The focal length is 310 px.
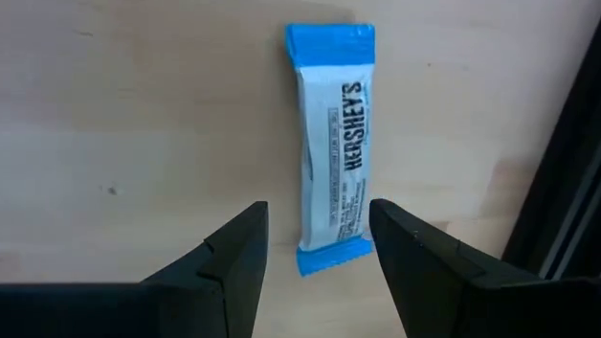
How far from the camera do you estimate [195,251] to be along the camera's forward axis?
71mm

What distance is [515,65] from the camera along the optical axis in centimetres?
13.8

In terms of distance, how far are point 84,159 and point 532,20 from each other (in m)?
0.184

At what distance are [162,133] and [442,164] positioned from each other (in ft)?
0.401

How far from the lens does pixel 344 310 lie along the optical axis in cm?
16.7

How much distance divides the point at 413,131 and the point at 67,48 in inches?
5.05

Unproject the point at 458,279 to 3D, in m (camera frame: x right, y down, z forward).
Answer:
(0.031, 0.021, 0.060)

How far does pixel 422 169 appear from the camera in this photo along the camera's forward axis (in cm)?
14.5

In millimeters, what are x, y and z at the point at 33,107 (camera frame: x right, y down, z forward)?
(-82, -19, 94)

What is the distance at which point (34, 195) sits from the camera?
0.341 feet

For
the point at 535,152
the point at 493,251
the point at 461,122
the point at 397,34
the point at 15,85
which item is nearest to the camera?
the point at 15,85

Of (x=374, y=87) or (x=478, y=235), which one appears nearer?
(x=374, y=87)

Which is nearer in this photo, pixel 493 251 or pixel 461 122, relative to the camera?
pixel 461 122

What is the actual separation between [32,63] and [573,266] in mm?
264

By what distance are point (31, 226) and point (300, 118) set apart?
0.101 meters

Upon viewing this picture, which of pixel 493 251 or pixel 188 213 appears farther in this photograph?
pixel 493 251

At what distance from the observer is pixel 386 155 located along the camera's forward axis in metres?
0.137

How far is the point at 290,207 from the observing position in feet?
0.436

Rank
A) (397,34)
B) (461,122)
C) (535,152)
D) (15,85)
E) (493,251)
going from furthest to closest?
(493,251)
(535,152)
(461,122)
(397,34)
(15,85)

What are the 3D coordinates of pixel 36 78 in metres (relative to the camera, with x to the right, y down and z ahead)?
(-0.079, -0.027, 0.092)

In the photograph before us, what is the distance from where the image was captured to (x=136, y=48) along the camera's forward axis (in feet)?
0.315

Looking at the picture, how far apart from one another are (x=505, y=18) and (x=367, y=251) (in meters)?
0.113

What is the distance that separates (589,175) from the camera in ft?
0.486
